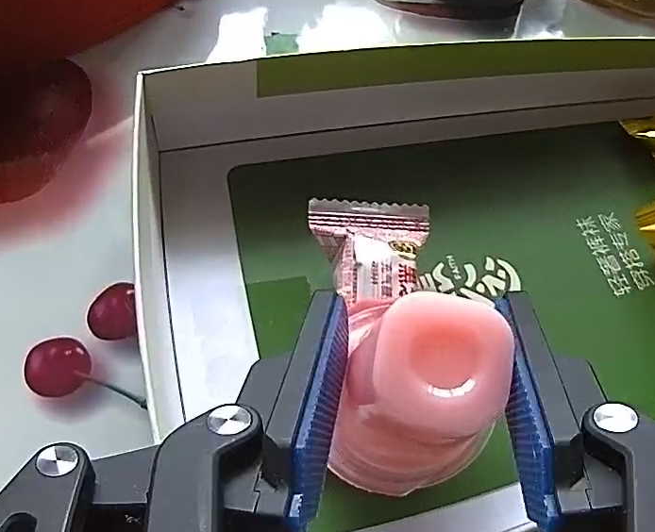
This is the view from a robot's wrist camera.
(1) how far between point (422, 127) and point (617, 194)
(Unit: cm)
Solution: 7.8 cm.
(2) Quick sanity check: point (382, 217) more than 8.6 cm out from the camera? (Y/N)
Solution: Y.
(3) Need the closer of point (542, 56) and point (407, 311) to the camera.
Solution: Point (407, 311).
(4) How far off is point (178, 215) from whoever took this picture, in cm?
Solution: 18.1 cm.
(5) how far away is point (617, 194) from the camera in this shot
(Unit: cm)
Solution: 19.6 cm.
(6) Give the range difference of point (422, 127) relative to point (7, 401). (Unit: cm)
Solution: 6.0 cm.
